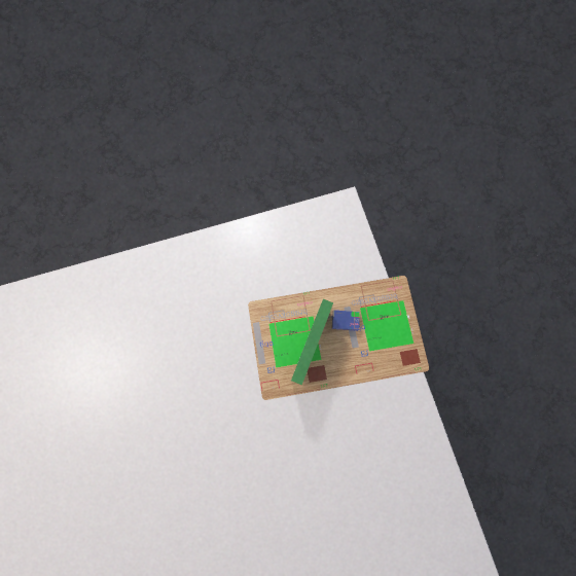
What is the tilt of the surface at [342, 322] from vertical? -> 89°
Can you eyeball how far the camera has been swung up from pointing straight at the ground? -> 13°
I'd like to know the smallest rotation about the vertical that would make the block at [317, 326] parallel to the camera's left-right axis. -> 68°
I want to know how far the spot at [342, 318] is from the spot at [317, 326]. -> 109 mm
